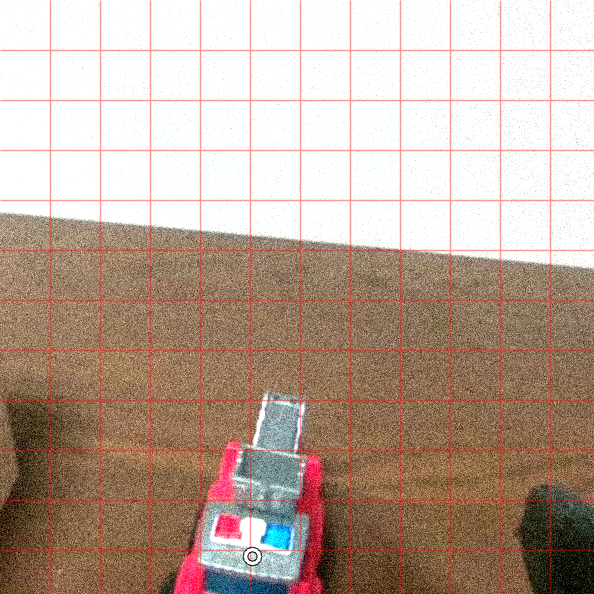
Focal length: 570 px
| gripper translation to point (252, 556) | 0.1 centimetres right, 9.4 centimetres down, 8.0 centimetres forward |
